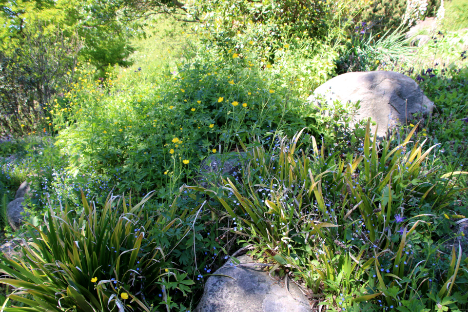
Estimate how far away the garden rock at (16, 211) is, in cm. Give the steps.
Edges: (16, 198), (15, 230)
Actual size ≈ 37.6 cm
Apparent size = √((16 − 15)² + (230 − 198)²) = 32 px
Focal length ≈ 270 px
Depth = focal length × actual size ÷ apparent size = 270 × 37.6 ÷ 32 = 317.2 cm
